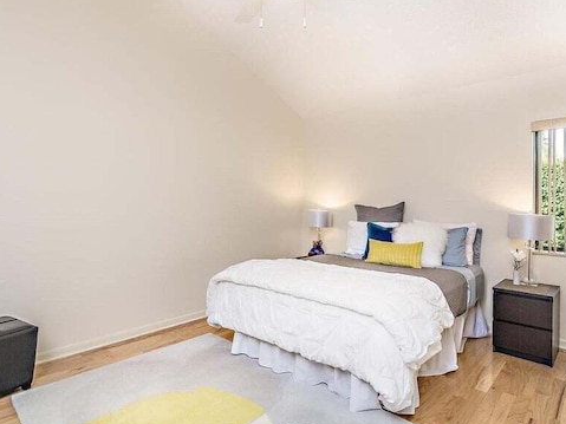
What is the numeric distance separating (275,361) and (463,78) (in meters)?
3.16

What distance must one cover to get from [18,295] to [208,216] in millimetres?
1839

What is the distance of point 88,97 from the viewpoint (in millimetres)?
3205

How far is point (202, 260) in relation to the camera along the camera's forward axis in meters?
4.16

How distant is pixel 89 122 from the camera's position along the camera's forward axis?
322 cm

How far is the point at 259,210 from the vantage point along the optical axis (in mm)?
4764

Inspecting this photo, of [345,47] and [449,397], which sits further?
[345,47]

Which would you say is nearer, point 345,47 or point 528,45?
point 528,45

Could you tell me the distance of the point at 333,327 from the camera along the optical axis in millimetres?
2363

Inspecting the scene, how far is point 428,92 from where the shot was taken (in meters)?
4.13

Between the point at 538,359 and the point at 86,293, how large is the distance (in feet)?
11.9

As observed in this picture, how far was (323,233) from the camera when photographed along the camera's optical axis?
524 centimetres

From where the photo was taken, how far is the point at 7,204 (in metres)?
2.80

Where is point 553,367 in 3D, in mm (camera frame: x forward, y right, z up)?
(2934, 2019, -1162)

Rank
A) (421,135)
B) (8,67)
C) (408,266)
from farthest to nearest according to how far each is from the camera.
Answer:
(421,135), (408,266), (8,67)

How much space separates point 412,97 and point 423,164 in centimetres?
76

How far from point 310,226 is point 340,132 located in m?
1.27

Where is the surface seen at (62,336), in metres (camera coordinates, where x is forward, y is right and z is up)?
(3.12, -1.77, -0.99)

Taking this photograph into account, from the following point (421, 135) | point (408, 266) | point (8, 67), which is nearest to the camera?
point (8, 67)

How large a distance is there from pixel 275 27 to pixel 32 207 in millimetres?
2703

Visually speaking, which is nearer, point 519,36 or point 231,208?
point 519,36

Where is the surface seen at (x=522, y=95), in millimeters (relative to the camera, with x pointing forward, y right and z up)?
(3547, 2201, 1074)

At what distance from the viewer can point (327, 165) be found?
512cm
